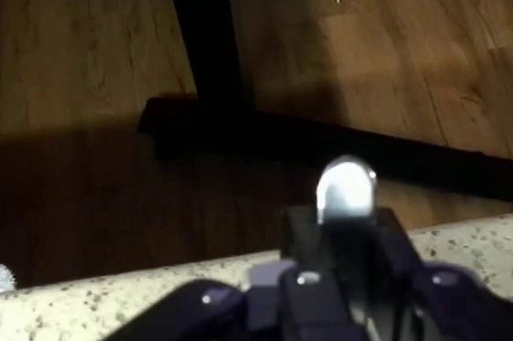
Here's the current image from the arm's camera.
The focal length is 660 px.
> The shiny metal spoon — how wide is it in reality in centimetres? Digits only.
1.4
